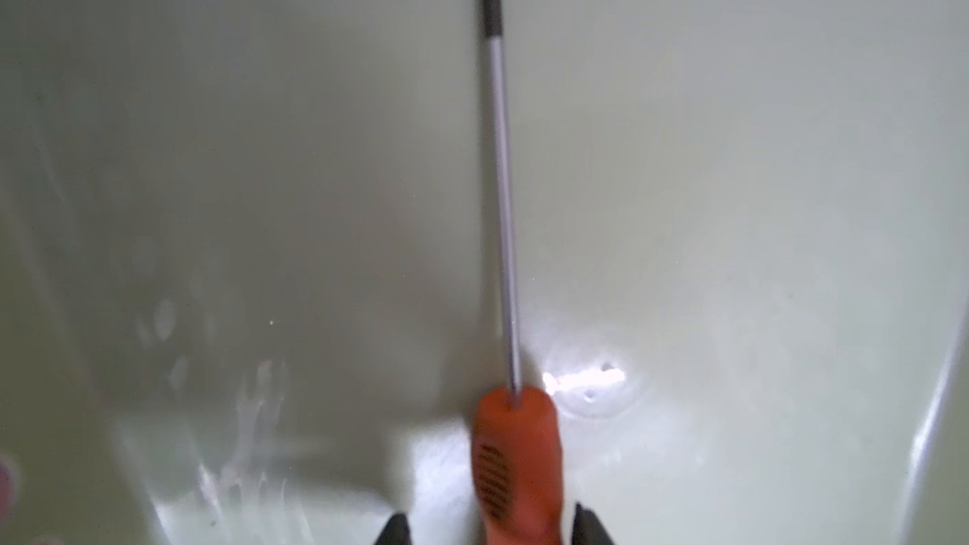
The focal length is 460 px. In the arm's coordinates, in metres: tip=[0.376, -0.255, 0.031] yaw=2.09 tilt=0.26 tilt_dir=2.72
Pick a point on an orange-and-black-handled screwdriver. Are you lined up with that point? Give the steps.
Orange-and-black-handled screwdriver: at (514, 483)
Spot straight below the gripper: (499, 519)
Gap right in the image ≈ 0.001 m
Gap up in the image ≈ 0.014 m
Image right, in the arm's axes = (cos(yaw), sin(yaw)) = (cos(2.09), sin(2.09)) = (-0.496, 0.868)
Image up, in the arm's axes = (-sin(yaw), cos(yaw)) = (-0.868, -0.496)
Move = gap right · image right + gap up · image up = 0.001 · (-0.496, 0.868) + 0.014 · (-0.868, -0.496) = (-0.013, -0.006) m
Target = tip + move = (0.376, -0.255) + (-0.013, -0.006) = (0.363, -0.261) m
Length of the move = √((-0.013)² + (-0.006)²) = 0.014 m
Lined up (within 0.02 m)? 0.014 < 0.02, so yes
